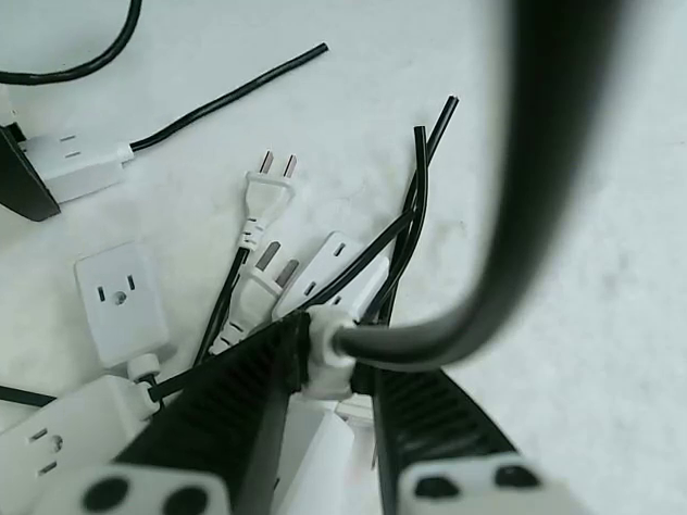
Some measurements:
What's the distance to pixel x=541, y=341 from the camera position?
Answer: about 20.4 cm
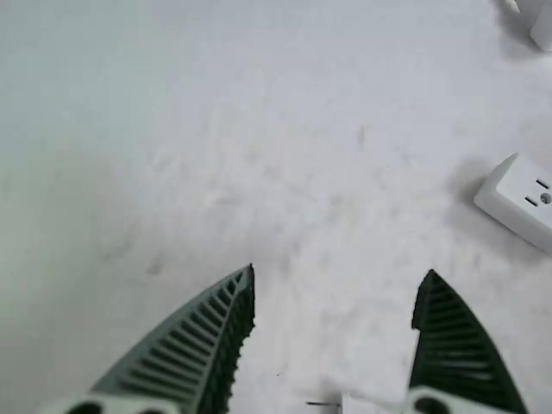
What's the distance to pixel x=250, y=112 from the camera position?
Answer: about 21.9 cm
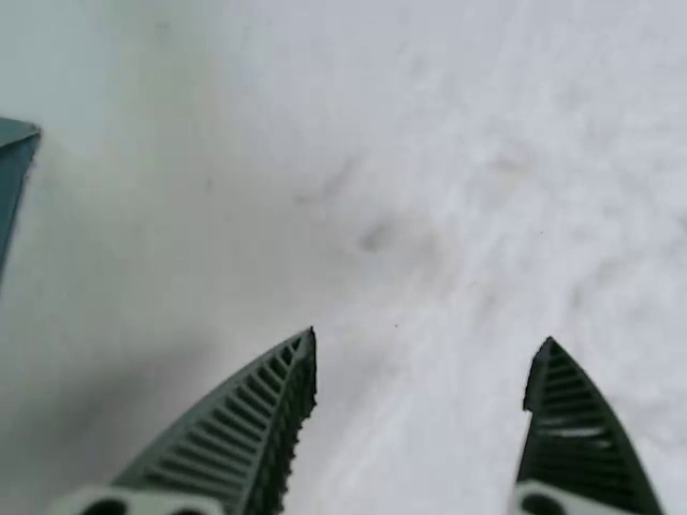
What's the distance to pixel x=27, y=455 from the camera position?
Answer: about 14.8 cm
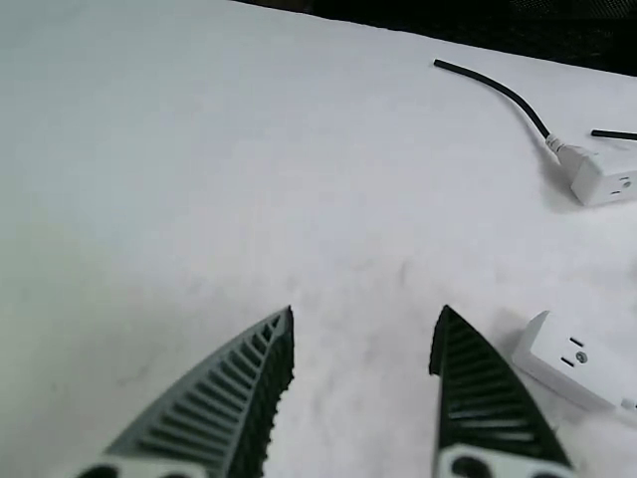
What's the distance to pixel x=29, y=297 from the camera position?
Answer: about 22.6 cm
